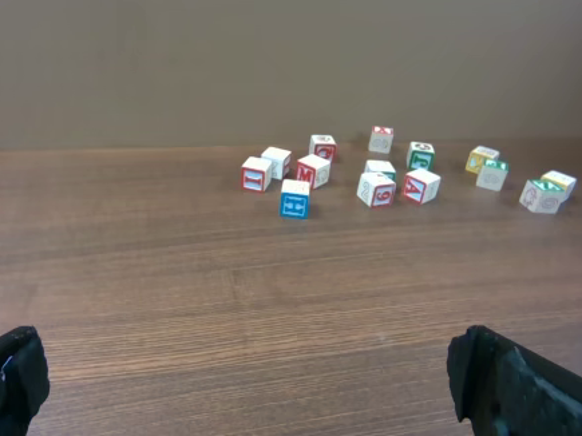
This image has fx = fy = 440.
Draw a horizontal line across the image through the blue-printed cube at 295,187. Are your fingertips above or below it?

In the image, the fingertips are below the blue-printed cube at 295,187.

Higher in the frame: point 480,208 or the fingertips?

Point 480,208 is higher in the frame.

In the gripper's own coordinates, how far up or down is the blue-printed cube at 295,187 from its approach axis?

The gripper should go 12.6 cm down.

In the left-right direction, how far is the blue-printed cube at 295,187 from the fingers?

Something like 4.2 cm right.

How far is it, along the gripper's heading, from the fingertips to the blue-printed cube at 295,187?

35.4 cm in the pointing direction.

